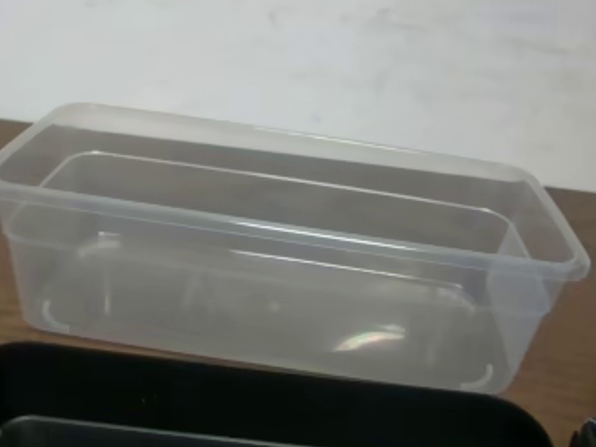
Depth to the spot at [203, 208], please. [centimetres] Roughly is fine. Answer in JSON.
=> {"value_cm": 42}
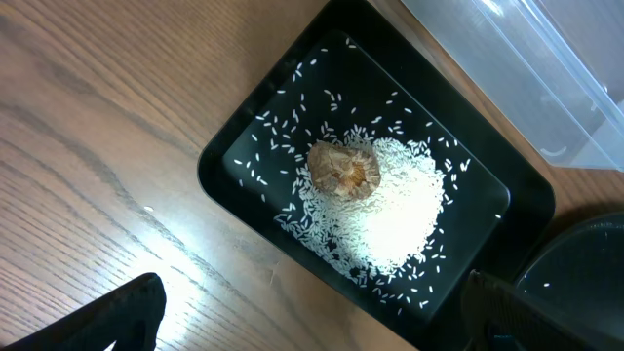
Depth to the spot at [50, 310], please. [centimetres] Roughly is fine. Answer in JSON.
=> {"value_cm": 24}
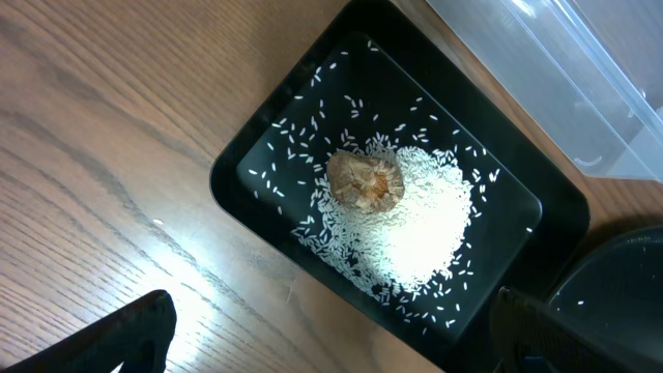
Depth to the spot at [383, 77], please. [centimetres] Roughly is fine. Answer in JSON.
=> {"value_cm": 28}
